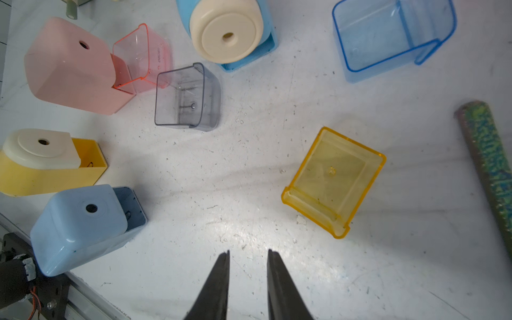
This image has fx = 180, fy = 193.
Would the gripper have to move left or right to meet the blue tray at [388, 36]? The blue tray at [388, 36]? right.
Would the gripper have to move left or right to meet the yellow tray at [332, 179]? The yellow tray at [332, 179]? right.
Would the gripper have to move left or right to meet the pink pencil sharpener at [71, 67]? The pink pencil sharpener at [71, 67]? left.
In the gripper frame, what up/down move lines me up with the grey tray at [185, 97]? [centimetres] Go 5.6 centimetres up.
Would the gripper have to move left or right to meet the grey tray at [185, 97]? The grey tray at [185, 97]? left.
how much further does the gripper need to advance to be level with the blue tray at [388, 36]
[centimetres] About 10.3 centimetres along the axis.
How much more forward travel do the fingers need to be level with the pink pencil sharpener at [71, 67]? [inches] Close to 4.7 inches.
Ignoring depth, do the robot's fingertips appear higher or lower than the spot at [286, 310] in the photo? The robot's fingertips are higher in the photo.
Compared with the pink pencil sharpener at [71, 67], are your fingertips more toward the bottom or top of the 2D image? The fingertips are closer to the bottom edge than the pink pencil sharpener at [71, 67].
